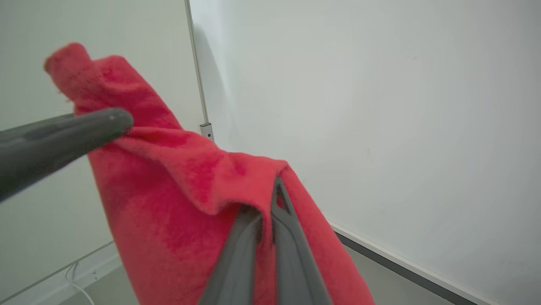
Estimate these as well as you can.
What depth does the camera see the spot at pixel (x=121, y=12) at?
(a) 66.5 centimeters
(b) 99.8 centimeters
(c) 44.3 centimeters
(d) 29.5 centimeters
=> c
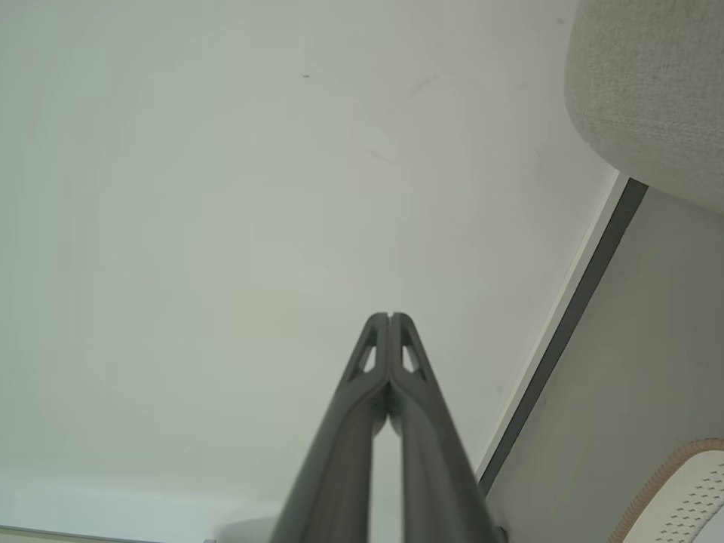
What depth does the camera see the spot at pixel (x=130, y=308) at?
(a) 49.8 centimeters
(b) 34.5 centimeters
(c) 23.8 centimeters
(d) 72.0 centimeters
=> d
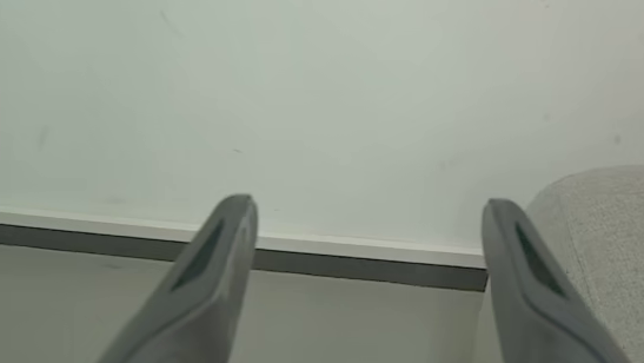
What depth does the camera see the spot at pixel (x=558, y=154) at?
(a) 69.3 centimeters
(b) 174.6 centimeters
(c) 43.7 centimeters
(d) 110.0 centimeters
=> a
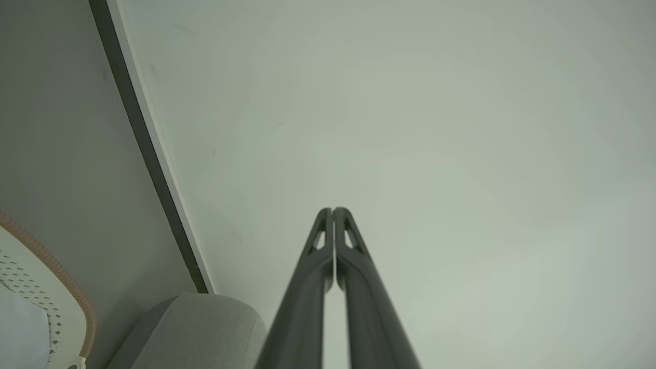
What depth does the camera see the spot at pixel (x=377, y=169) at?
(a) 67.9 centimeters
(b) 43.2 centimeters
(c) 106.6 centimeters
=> a
